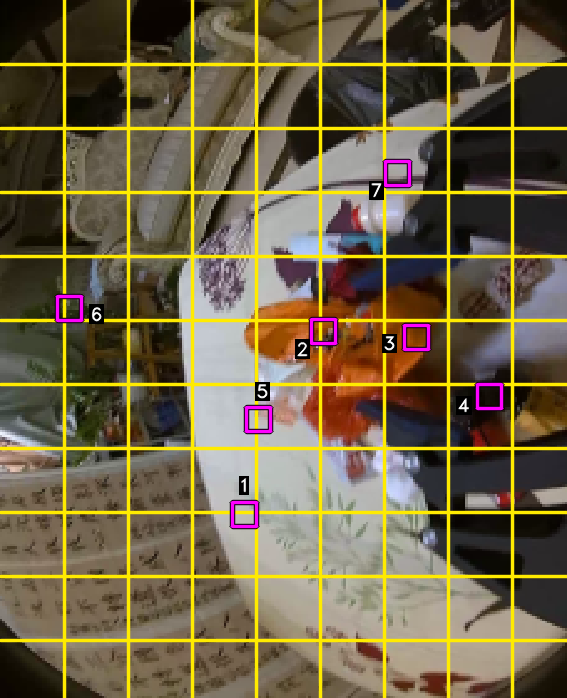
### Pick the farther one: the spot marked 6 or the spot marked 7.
The spot marked 6.

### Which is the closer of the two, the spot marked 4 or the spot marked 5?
The spot marked 4.

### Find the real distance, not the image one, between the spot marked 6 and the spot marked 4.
140.9 cm.

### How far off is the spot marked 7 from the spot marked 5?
24.7 cm.

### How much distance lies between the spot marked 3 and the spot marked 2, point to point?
4.1 cm.

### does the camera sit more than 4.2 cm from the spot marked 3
Yes.

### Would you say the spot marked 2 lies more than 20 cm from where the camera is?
No.

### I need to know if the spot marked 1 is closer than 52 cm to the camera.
Yes.

